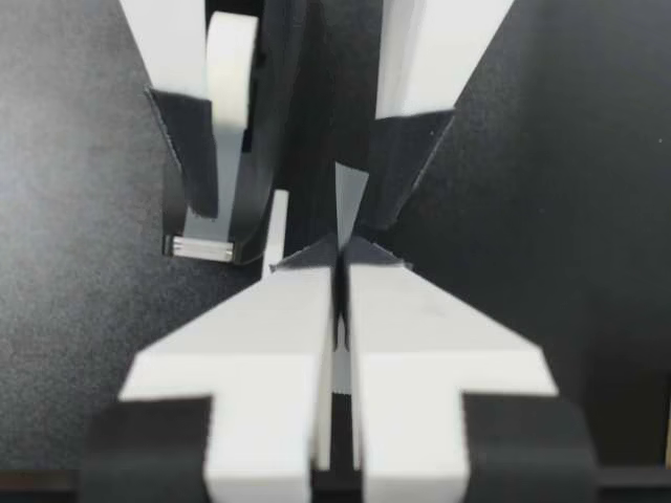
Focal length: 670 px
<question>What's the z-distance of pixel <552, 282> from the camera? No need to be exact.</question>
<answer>Pixel <552, 282> sits about 14 in away.</answer>
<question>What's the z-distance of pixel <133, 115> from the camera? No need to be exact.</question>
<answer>Pixel <133, 115> sits about 14 in away.</answer>
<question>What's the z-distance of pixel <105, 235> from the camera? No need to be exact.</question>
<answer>Pixel <105, 235> sits about 14 in away.</answer>
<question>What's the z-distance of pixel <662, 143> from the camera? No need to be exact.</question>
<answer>Pixel <662, 143> sits about 15 in away.</answer>
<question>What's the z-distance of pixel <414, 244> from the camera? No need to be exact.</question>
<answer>Pixel <414, 244> sits about 14 in away.</answer>
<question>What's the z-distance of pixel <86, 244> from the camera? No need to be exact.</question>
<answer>Pixel <86, 244> sits about 14 in away.</answer>
